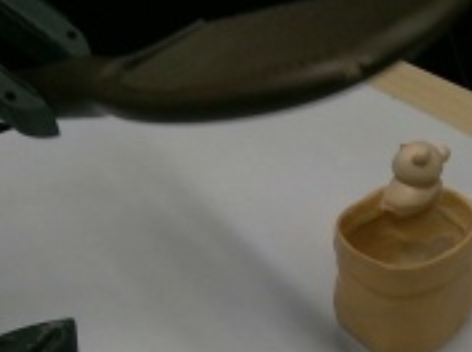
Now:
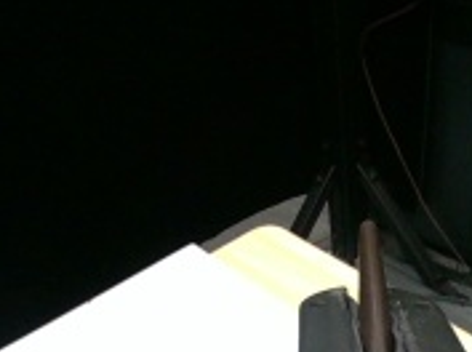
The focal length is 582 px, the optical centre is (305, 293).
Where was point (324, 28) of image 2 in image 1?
out of view
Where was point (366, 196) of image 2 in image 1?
hidden
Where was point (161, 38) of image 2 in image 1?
out of view
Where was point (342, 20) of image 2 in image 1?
out of view
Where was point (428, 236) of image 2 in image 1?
hidden
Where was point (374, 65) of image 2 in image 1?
out of view
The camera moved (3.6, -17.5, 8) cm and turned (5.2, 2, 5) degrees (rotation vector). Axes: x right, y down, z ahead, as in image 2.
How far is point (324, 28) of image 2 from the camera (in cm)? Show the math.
Match in image 1: out of view, so can't triangulate
Estimated depth ≈ 122.7 cm
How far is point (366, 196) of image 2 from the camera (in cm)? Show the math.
Match in image 1: hidden, so can't triangulate
Estimated depth ≈ 152.8 cm
